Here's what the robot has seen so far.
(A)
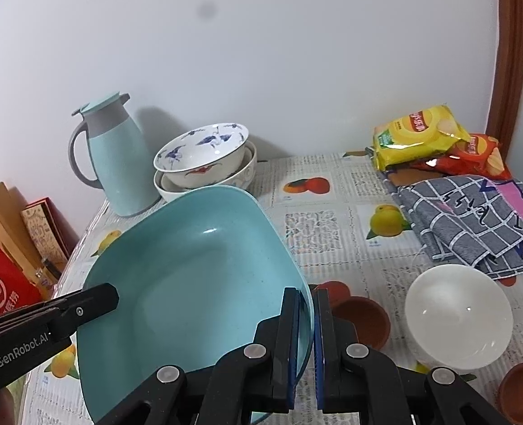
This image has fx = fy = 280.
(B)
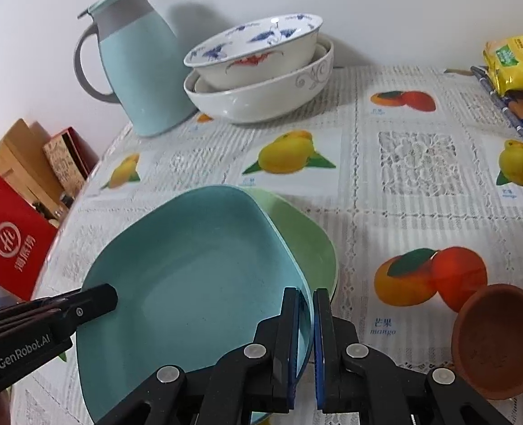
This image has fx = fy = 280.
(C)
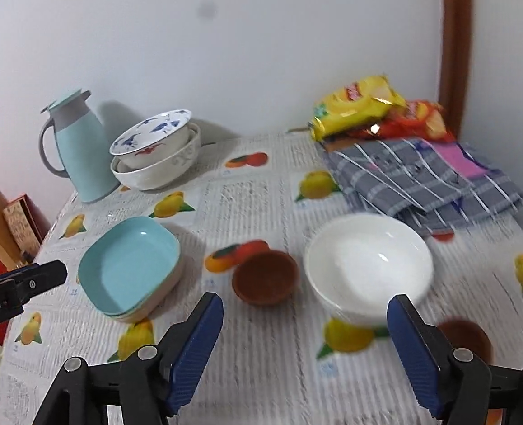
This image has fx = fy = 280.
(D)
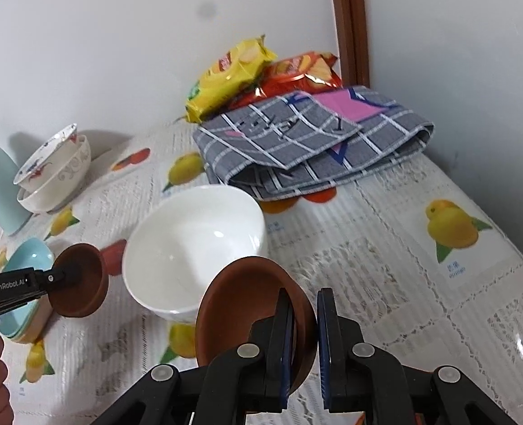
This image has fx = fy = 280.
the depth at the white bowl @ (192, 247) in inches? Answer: ~10.1 in
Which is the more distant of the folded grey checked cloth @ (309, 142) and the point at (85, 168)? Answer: the point at (85, 168)
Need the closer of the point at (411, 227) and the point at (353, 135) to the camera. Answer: the point at (411, 227)
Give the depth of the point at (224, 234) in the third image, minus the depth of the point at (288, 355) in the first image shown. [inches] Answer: 12.3 in
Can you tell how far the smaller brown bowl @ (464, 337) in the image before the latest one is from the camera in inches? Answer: ~7.2 in
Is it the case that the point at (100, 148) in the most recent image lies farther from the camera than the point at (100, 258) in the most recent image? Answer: yes
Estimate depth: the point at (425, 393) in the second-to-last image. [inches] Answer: ~2.3 in
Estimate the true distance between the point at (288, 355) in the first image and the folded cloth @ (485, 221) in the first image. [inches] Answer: ~15.6 in
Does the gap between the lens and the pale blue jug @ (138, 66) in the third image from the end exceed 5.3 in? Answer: yes
